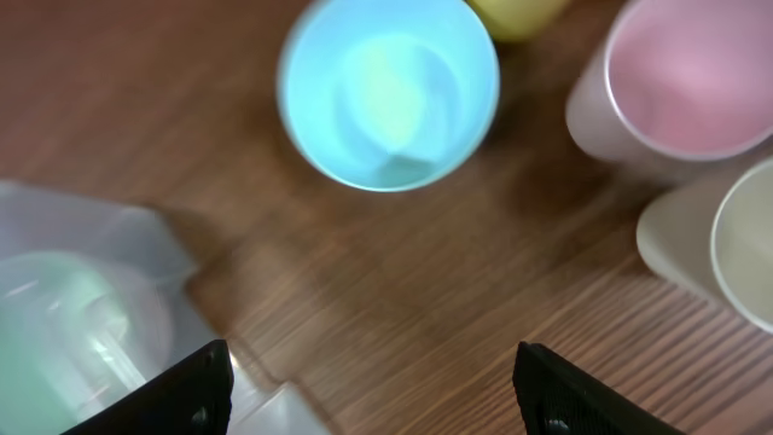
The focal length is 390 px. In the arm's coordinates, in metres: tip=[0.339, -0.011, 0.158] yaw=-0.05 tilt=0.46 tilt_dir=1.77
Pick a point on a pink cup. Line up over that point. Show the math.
Pink cup: pixel (669, 108)
Spot straight below the gripper: (415, 273)
Gap right in the image ≈ 0.151 m
Gap up in the image ≈ 0.103 m
Image right, in the arm's axes = (cos(yaw), sin(yaw)) = (cos(-0.05), sin(-0.05)) = (0.999, -0.050)
Image up, in the arm's axes = (-sin(yaw), cos(yaw)) = (0.050, 0.999)
Move = gap right * image right + gap up * image up = 0.151 * (0.999, -0.050) + 0.103 * (0.050, 0.999) = (0.156, 0.095) m
Goal = tip + move = (0.339, -0.011) + (0.156, 0.095) = (0.495, 0.084) m
Distance to move = sqrt(0.156^2 + 0.095^2) = 0.183 m
Lined up to begin with (within 0.02 m)? 0.183 >= 0.02, so no
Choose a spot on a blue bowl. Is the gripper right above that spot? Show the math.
Blue bowl: pixel (390, 68)
Spot straight below the gripper: (415, 273)
Gap right in the image ≈ -0.017 m
Gap up in the image ≈ 0.137 m
Image right, in the arm's axes = (cos(yaw), sin(yaw)) = (cos(-0.05), sin(-0.05)) = (0.999, -0.050)
Image up, in the arm's axes = (-sin(yaw), cos(yaw)) = (0.050, 0.999)
Move = gap right * image right + gap up * image up = -0.017 * (0.999, -0.050) + 0.137 * (0.050, 0.999) = (-0.010, 0.138) m
Goal = tip + move = (0.339, -0.011) + (-0.010, 0.138) = (0.329, 0.127) m
Distance to move = sqrt((-0.010)^2 + 0.138^2) = 0.138 m
Lined up (within 0.02 m)? 0.138 >= 0.02, so no
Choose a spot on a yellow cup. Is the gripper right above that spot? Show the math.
Yellow cup: pixel (513, 18)
Spot straight below the gripper: (415, 273)
Gap right in the image ≈ 0.058 m
Gap up in the image ≈ 0.155 m
Image right, in the arm's axes = (cos(yaw), sin(yaw)) = (cos(-0.05), sin(-0.05)) = (0.999, -0.050)
Image up, in the arm's axes = (-sin(yaw), cos(yaw)) = (0.050, 0.999)
Move = gap right * image right + gap up * image up = 0.058 * (0.999, -0.050) + 0.155 * (0.050, 0.999) = (0.066, 0.152) m
Goal = tip + move = (0.339, -0.011) + (0.066, 0.152) = (0.405, 0.141) m
Distance to move = sqrt(0.066^2 + 0.152^2) = 0.166 m
Lined up (within 0.02 m)? 0.166 >= 0.02, so no
